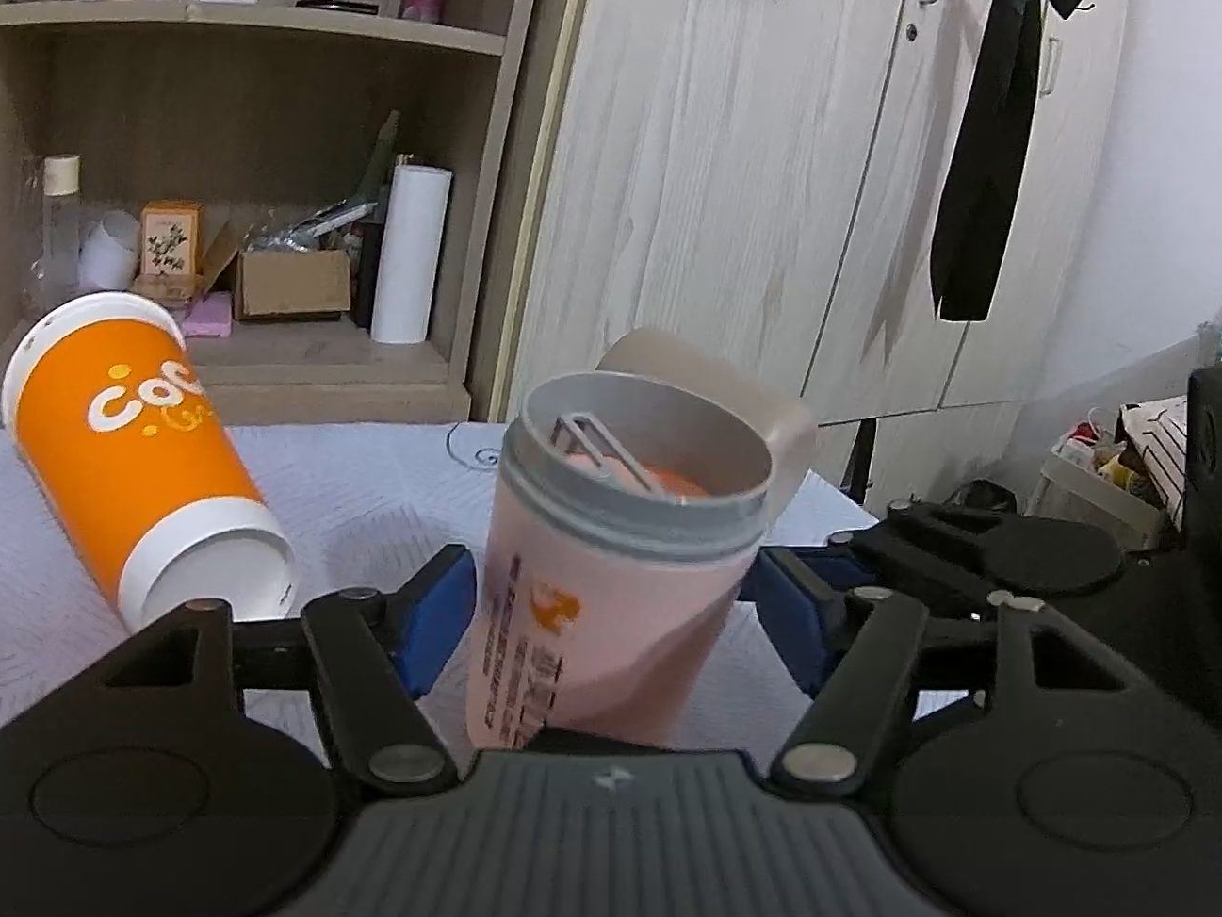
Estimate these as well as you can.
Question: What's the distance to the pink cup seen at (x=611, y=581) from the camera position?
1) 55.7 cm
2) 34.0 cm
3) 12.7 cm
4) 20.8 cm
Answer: 3

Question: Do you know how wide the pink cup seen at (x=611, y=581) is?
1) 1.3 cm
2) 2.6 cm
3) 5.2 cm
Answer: 3

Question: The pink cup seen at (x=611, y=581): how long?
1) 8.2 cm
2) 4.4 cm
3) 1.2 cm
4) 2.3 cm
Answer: 1

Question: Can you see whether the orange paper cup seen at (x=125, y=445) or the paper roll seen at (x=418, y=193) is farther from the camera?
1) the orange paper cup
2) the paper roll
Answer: 2

